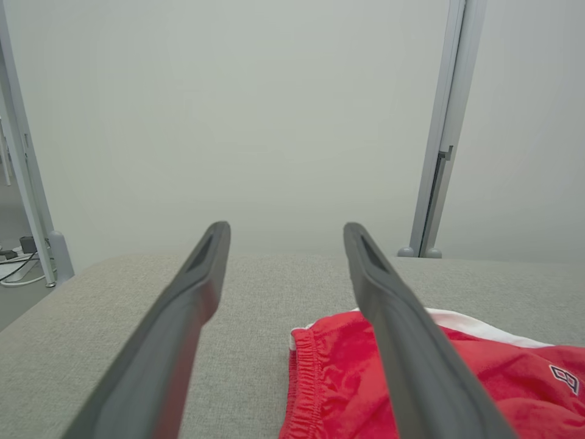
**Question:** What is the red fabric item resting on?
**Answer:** It's lying on the grey speckled surface.

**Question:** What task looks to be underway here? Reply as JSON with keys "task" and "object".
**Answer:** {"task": "likely picking up or handling clothing", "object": "red garment with white trim"}

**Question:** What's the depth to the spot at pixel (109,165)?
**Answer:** 76.3 centimeters

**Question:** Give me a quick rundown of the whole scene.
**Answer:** Two dark grey gripper fingers reach in from the bottom over a grey speckled surface. A red garment with white trim lies at the lower right, partly behind the right finger. Behind it are plain pale panels with grey metal posts, and some cables show at the far left.

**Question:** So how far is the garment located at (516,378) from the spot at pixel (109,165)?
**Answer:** 87.8 centimeters

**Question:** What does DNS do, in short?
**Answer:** Translates domain names to IP addresses.

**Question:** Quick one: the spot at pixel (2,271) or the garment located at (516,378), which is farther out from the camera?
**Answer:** the spot at pixel (2,271)

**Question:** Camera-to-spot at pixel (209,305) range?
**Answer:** 8.1 centimeters

